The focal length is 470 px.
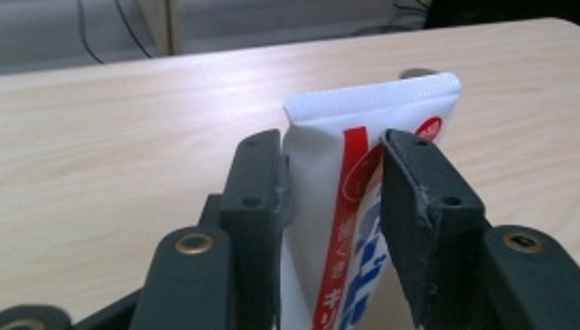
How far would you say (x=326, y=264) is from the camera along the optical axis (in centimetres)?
11.3

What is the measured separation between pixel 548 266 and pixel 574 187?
0.966 ft

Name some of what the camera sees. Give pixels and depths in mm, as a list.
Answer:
- tube (371, 112): 105 mm

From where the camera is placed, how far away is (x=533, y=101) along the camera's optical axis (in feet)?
1.26

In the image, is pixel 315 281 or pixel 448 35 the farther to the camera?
pixel 448 35

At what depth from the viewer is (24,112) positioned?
1.021 ft

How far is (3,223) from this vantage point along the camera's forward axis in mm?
249

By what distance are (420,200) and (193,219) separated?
0.20 metres

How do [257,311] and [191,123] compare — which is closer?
[257,311]

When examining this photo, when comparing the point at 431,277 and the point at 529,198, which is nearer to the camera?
the point at 431,277

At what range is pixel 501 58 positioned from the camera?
429 mm

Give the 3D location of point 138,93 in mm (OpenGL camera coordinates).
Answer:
(-112, 53, -339)

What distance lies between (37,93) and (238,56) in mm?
154

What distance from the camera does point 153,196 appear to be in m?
0.27

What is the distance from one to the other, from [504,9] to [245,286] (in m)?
1.43

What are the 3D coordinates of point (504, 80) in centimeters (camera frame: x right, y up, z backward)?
(18.7, 7.4, -40.3)

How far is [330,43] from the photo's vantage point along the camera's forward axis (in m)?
0.42

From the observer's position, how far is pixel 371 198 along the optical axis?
115 millimetres
